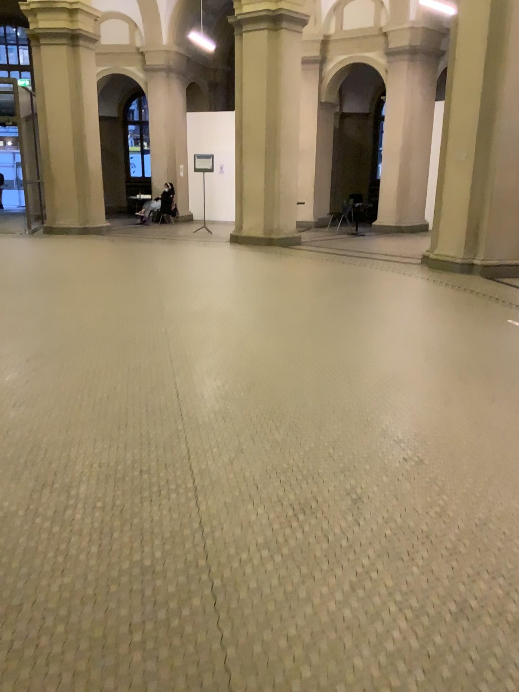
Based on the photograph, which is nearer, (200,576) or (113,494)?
(200,576)

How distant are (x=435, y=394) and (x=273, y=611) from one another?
2236 mm

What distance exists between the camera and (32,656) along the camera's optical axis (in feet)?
5.54

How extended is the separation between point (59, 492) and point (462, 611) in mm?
1700

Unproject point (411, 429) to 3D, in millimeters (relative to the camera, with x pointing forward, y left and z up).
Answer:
(3221, -854, -512)

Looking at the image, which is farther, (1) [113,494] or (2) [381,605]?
(1) [113,494]

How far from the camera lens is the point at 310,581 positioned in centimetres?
200

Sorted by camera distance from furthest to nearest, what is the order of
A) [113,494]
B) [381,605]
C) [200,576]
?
[113,494]
[200,576]
[381,605]

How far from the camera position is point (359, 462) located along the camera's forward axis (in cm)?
285

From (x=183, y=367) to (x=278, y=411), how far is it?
1.00 metres

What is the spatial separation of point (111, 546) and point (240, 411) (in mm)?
1381

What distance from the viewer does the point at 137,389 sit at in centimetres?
376

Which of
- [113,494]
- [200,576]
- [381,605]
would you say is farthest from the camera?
[113,494]

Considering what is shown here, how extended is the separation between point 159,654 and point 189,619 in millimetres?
156

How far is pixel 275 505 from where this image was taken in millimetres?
2473

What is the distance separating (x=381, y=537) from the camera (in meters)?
2.26

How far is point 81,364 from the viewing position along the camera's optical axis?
4.18m

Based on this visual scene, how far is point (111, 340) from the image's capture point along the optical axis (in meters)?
4.74

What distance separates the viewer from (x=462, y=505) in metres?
2.49

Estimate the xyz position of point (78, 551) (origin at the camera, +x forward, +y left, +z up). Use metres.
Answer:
(2.15, 0.67, -0.80)

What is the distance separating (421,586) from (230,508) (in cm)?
84

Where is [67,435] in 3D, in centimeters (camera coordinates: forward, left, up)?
(310, 103, -52)
